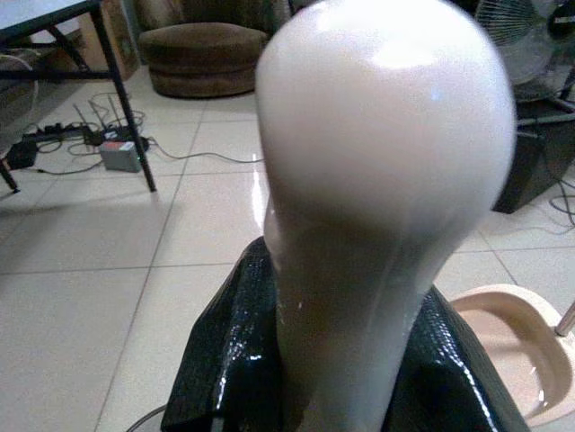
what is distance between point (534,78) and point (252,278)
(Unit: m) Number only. 1.253
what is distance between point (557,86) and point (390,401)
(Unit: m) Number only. 1.340
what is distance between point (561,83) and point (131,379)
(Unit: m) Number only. 1.404
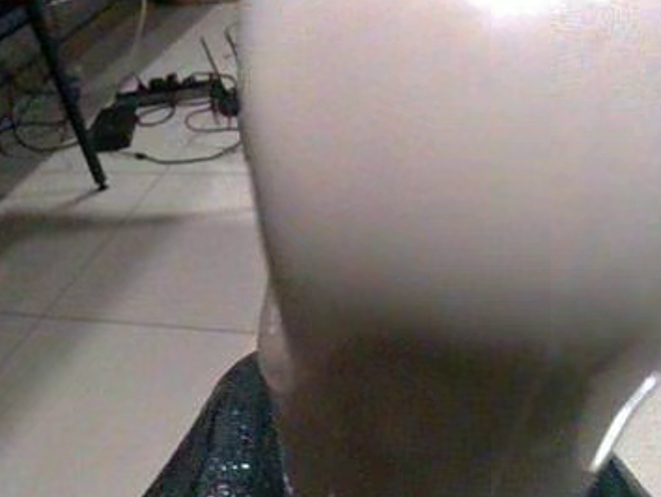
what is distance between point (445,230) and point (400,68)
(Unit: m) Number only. 0.013
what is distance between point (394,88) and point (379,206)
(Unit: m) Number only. 0.009
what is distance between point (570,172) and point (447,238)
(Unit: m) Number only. 0.011
